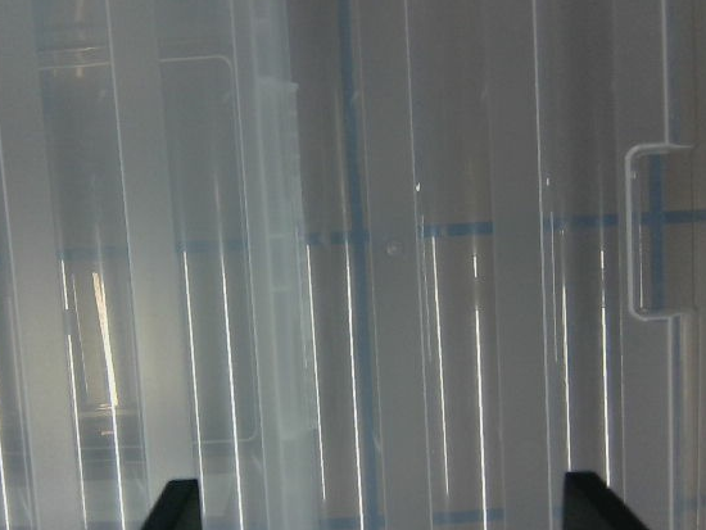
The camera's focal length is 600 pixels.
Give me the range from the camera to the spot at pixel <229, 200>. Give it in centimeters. 46.9 centimeters
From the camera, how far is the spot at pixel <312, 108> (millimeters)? 468 millimeters
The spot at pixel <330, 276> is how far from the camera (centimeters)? 47.8 centimeters
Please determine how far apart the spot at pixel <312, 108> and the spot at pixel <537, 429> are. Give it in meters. 0.317 meters
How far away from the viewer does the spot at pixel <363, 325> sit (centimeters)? 48.2 centimeters
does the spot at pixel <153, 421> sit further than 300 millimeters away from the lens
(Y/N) Y
